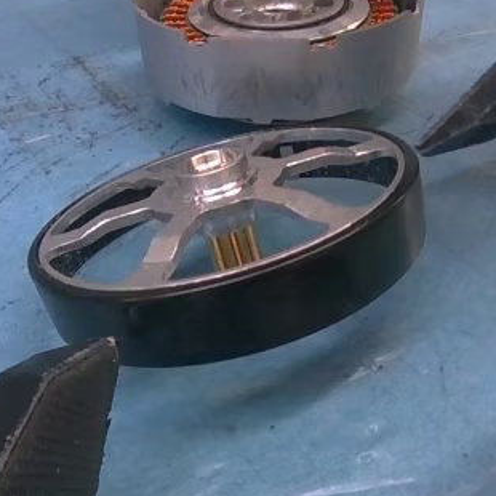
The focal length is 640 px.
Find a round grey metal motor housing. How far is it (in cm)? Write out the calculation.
Pixel: (253, 71)
Endpoints: (139, 40), (419, 31)
Apparent span = sqrt((419 - 139)**2 + (40 - 31)**2) = 280 px
Physical span ~ 8.6 cm
Depth = focal length * physical span / apparent span = 640 * 8.6 / 280 = 19.7 cm
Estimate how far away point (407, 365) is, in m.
0.132
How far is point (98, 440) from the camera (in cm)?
9.4
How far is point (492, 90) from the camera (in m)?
0.158
